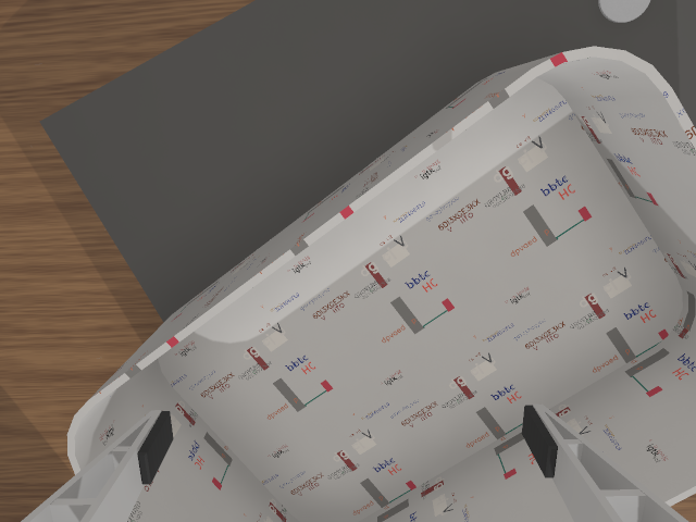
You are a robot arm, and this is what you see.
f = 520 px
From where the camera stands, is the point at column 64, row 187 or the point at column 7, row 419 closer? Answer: The point at column 64, row 187.
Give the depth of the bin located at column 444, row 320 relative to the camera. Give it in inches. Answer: 10.8 inches.
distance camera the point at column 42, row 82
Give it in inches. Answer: 9.9 inches.
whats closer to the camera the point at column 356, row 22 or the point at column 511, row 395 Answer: The point at column 356, row 22.
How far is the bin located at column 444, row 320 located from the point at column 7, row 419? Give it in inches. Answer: 10.3 inches.
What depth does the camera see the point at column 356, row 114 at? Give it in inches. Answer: 9.8 inches.
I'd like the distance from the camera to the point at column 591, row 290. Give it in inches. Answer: 10.5 inches.
